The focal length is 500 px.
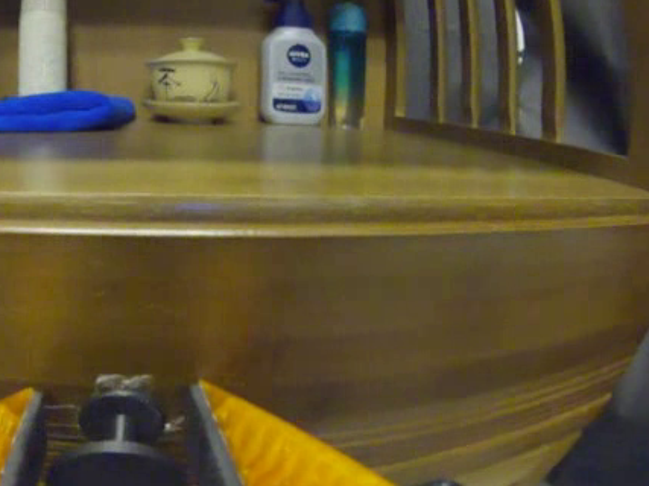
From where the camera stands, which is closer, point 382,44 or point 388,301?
point 388,301

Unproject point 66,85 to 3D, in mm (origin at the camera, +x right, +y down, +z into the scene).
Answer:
(-246, -182, 422)

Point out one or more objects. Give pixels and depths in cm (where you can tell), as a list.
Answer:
- folded blue cloth (29, 111): 33.5 cm
- lotion bottle (295, 67): 49.5 cm
- lidded ceramic cup (190, 78): 44.6 cm
- wooden countertop (132, 184)
- white pump bottle (43, 25): 38.0 cm

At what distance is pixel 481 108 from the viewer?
391 mm

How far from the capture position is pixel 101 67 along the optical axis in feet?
1.516

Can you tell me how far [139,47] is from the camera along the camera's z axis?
0.469m

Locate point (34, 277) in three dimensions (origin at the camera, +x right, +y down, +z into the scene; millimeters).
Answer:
(-78, 12, 119)

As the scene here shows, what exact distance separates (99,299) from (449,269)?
0.368ft

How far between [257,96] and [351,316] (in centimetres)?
42.1

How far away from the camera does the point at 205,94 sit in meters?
0.457

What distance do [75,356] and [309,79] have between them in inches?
17.48

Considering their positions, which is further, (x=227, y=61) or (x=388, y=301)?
(x=227, y=61)

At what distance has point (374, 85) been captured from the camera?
553 mm

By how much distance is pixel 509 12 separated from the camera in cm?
32.1

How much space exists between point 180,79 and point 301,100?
130mm

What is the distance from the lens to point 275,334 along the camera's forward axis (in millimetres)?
152

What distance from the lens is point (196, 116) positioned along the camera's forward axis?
1.454 ft
